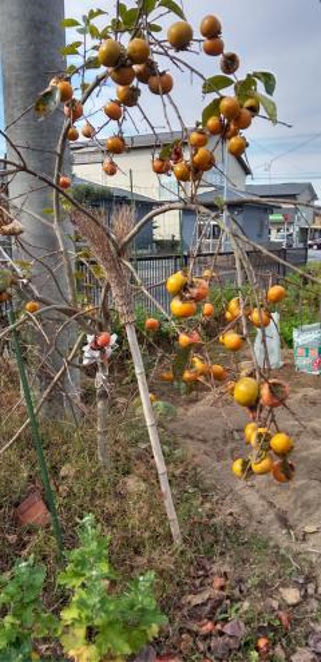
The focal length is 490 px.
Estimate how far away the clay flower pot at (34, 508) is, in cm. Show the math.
Edges: (33, 489), (33, 526)
True size ≈ 15.6 cm
Size in pixels = 526 - 489 = 37 px
Depth = focal length · true size / size in pixels = 490 · 15.6 / 37 = 206.6 cm
